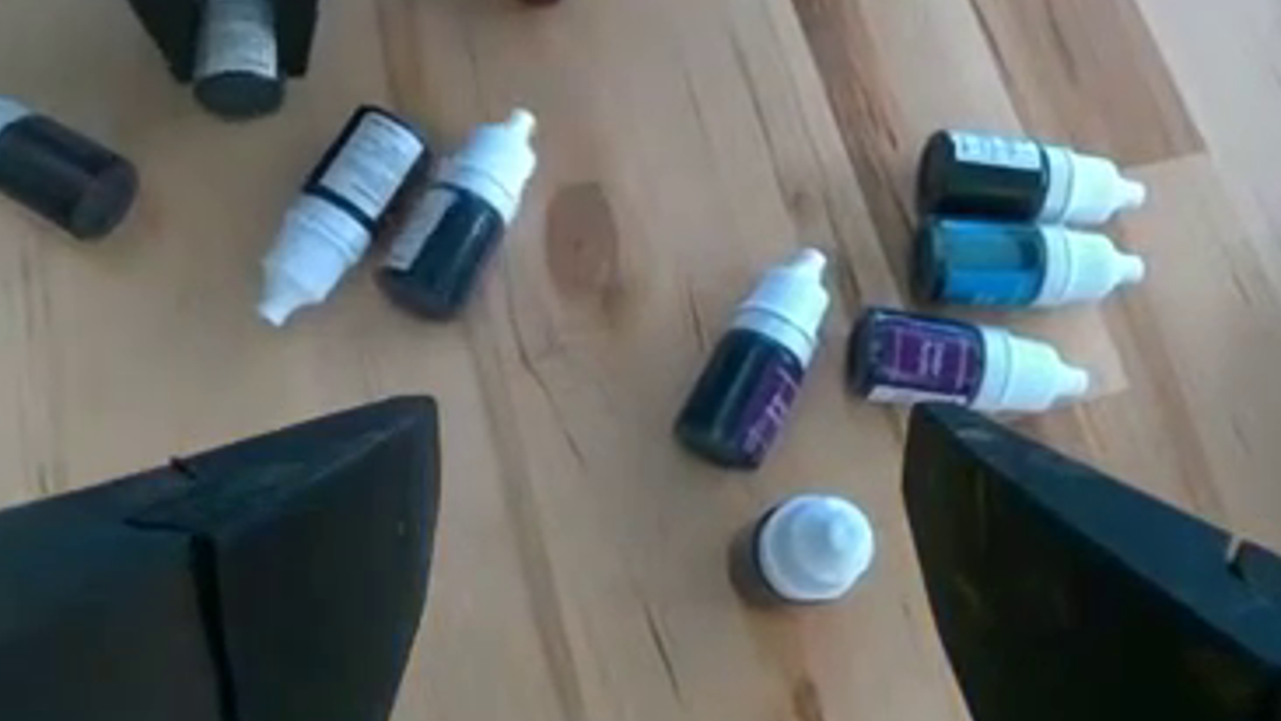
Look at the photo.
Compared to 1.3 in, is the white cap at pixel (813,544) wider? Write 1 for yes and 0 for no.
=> 0
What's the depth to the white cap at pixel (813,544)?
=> 194 mm
